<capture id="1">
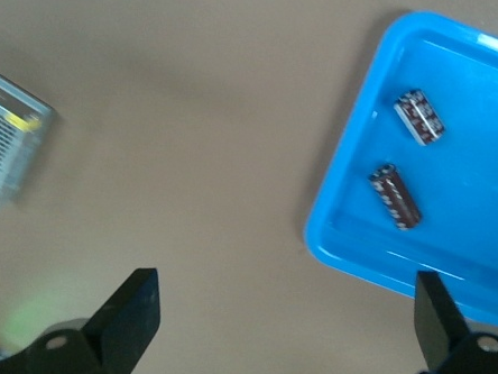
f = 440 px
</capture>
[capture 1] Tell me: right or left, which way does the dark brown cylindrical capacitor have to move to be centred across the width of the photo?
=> left
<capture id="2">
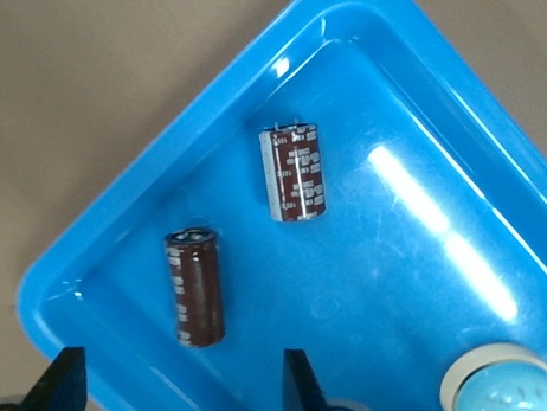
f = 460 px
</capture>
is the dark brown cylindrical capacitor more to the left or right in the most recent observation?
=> left
